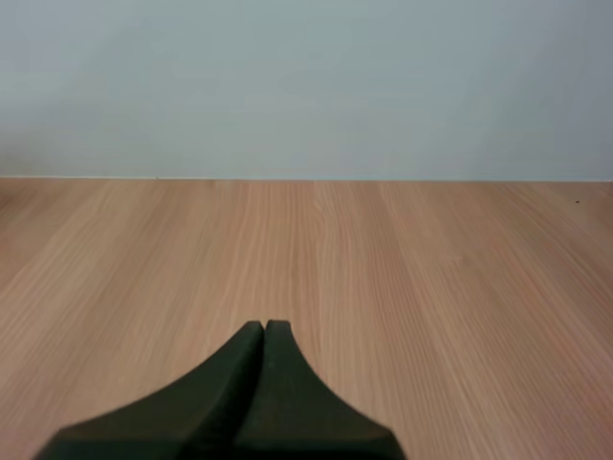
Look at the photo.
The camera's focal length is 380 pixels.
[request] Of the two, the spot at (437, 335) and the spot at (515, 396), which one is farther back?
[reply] spot at (437, 335)
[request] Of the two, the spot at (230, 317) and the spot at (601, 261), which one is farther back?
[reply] spot at (601, 261)
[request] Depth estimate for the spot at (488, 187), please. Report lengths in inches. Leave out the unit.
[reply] 18.7
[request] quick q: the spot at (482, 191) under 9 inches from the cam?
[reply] no
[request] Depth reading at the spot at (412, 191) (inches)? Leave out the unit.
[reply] 18.2
